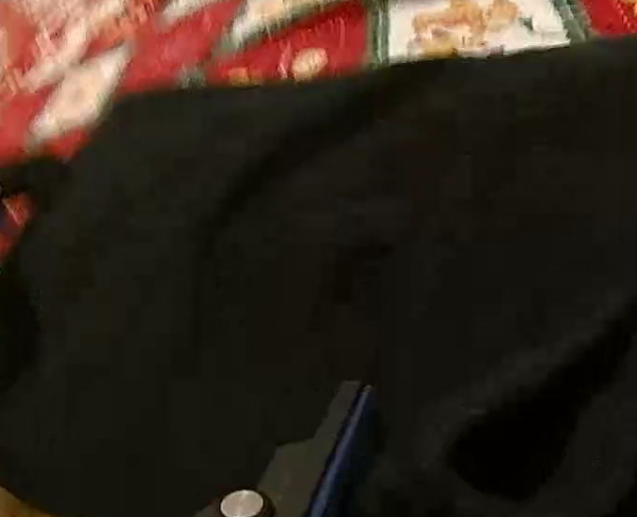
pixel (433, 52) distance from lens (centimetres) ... 22
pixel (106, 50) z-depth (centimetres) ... 43
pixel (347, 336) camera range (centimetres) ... 13
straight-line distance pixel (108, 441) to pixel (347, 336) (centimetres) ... 8
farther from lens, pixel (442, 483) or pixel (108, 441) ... pixel (108, 441)
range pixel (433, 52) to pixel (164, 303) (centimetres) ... 14
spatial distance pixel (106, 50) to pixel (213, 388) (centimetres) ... 38
